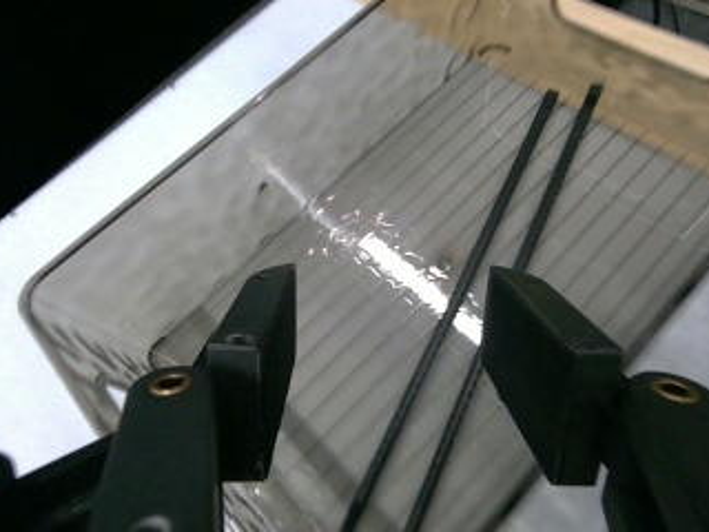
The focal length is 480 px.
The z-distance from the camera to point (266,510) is 19 centimeters.
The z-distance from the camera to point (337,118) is 23 centimeters.
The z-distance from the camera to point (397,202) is 24 centimeters.
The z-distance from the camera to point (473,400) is 19 centimeters.
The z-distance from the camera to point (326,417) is 20 centimeters.
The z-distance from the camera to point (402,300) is 22 centimeters.
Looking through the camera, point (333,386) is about 21 centimeters away.
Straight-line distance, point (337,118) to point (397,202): 5 centimeters.
